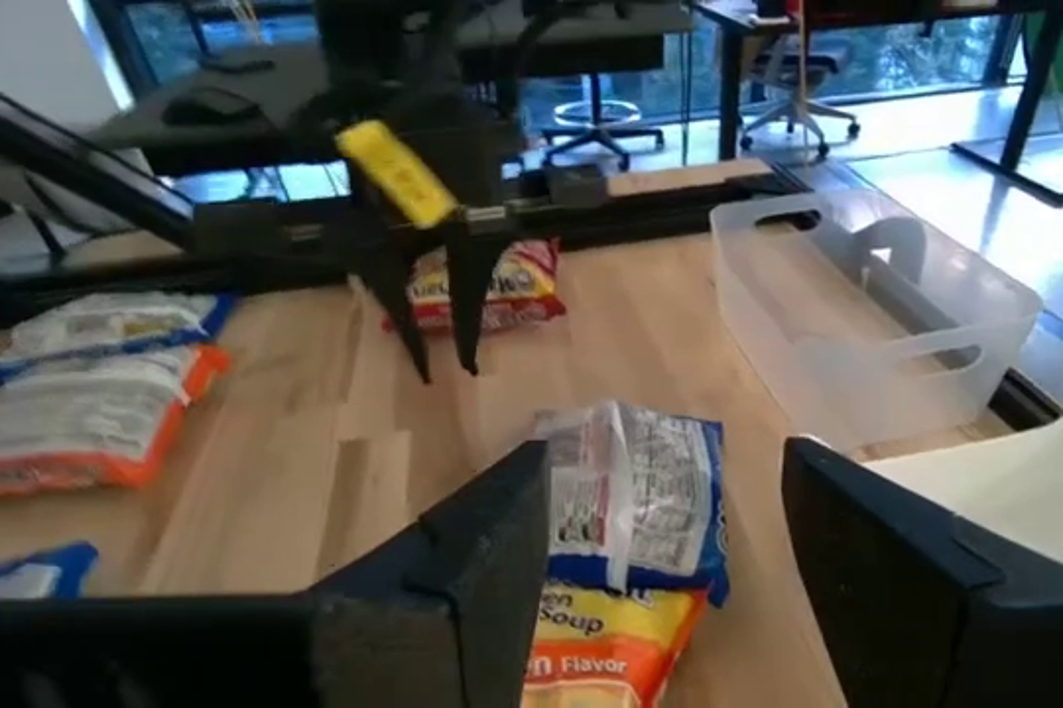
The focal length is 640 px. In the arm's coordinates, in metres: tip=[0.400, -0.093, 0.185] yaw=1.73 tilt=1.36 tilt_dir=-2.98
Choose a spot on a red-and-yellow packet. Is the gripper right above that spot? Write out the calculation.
Red-and-yellow packet: pixel (613, 638)
Where the gripper would land: below the image
Error right in the image ≈ -0.016 m
Error up in the image ≈ 0.064 m
Image right, in the arm's axes = (cos(yaw), sin(yaw)) = (cos(1.73), sin(1.73)) = (-0.159, 0.987)
Image up, in the arm's axes = (-sin(yaw), cos(yaw)) = (-0.987, -0.159)
Move = error right × image right + error up × image up = -0.016 × (-0.159, 0.987) + 0.064 × (-0.987, -0.159) = (-0.061, -0.026) m
New position = tip + move = (0.400, -0.093) + (-0.061, -0.026) = (0.339, -0.119) m
Length of the move = √((-0.061)² + (-0.026)²) = 0.066 m
Lined up (within 0.02 m)? 0.066 ≥ 0.02, so no
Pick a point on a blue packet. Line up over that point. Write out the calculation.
Blue packet: pixel (634, 455)
Where the gripper would land: below the image
Error right in the image ≈ -0.005 m
Error up in the image ≈ 0.152 m
Image right, in the arm's axes = (cos(yaw), sin(yaw)) = (cos(1.73), sin(1.73)) = (-0.159, 0.987)
Image up, in the arm's axes = (-sin(yaw), cos(yaw)) = (-0.987, -0.159)
Move = error right × image right + error up × image up = -0.005 × (-0.159, 0.987) + 0.152 × (-0.987, -0.159) = (-0.149, -0.029) m
New position = tip + move = (0.400, -0.093) + (-0.149, -0.029) = (0.251, -0.122) m
Length of the move = √((-0.149)² + (-0.029)²) = 0.152 m
Lined up before the move (within 0.02 m)? 0.152 ≥ 0.02, so no
